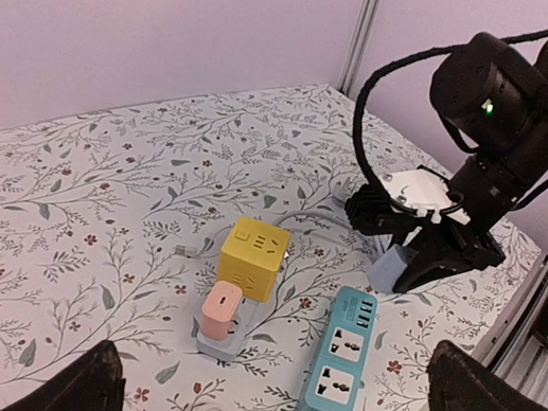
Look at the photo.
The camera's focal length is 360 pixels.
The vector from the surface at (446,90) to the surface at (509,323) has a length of 42.1 cm.
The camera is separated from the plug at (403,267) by 30.6 cm.
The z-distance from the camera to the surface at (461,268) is 28.2 cm.
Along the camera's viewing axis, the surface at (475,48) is 20.5 cm out.
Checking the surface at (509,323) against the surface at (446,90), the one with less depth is the surface at (446,90).
